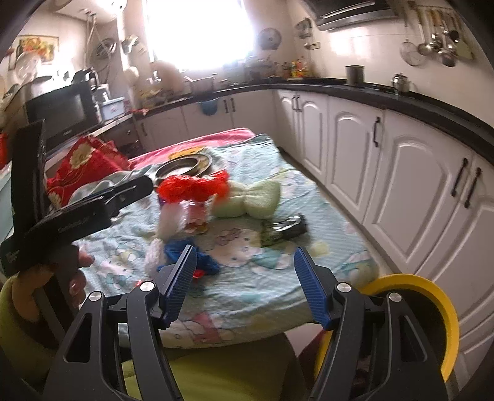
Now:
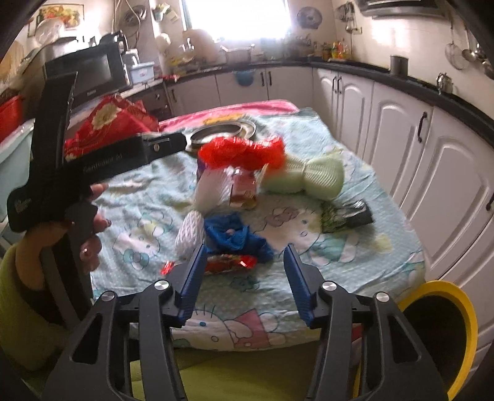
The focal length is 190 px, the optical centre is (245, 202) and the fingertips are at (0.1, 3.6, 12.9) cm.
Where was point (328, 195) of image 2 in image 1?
[264, 214]
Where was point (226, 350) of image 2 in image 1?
[189, 347]
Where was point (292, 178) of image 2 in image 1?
[234, 203]
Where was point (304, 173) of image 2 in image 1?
[244, 198]
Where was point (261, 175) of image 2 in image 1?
[211, 204]
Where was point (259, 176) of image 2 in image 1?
[209, 205]
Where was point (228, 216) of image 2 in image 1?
[183, 240]
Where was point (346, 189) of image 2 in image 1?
[287, 206]
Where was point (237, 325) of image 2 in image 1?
[193, 324]
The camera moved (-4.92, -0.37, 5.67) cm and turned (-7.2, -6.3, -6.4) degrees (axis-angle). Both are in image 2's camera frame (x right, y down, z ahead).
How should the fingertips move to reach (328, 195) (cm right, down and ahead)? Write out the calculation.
Same point in image 1: (264, 214)
Lens distortion: too large to triangulate
Depth by eye ≈ 24.1 cm
Right of the camera ≈ 11.3 cm
Down from the camera ≈ -1.0 cm
From the fingertips = (right, down, depth) − fingertips = (11.3, -1.0, 24.1) − (0.1, 3.6, 12.9) = (11.2, -4.6, 11.2) cm
Would the fingertips close on that exact spot? no
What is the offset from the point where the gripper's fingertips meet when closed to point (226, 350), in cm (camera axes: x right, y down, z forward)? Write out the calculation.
Same point in image 1: (189, 347)
Lens distortion: too large to triangulate
Depth by eye ≈ 15.4 cm
Right of the camera ≈ -2.1 cm
Down from the camera ≈ 15.7 cm
From the fingertips = (right, down, depth) − fingertips = (-2.1, 15.7, 15.4) − (0.1, 3.6, 12.9) = (-2.2, 12.1, 2.5) cm
Would the fingertips close on that exact spot? no
